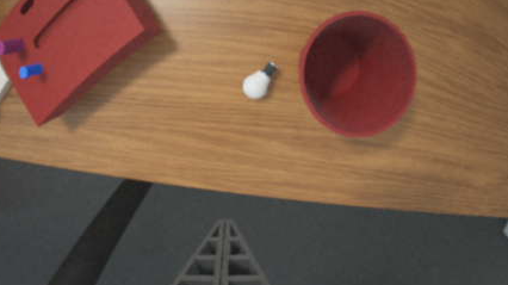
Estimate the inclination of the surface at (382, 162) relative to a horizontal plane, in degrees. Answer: About 0 degrees.
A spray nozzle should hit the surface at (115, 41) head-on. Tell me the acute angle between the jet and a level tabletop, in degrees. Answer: About 90 degrees.
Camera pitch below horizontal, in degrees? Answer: About 70 degrees.
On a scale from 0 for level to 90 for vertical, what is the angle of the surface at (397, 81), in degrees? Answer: About 80 degrees.
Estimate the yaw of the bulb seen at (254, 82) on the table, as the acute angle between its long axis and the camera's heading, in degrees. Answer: About 41 degrees.
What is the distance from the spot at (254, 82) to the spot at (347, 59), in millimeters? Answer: About 88 mm.
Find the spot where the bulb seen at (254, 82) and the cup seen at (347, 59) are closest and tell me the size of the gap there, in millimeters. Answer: About 16 mm.
